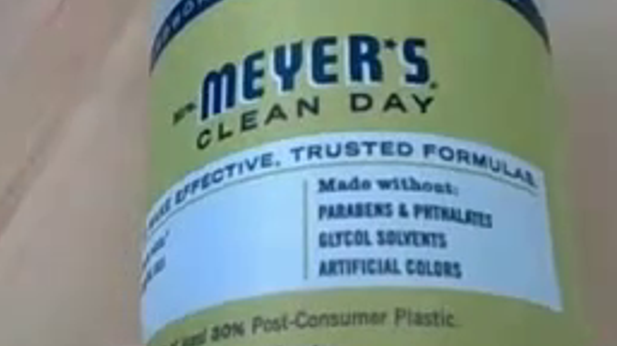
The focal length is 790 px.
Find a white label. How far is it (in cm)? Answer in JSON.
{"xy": [334, 210], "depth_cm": 8.9}
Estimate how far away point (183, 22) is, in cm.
11.0
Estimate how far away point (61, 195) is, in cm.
17.5
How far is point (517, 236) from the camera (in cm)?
9.3
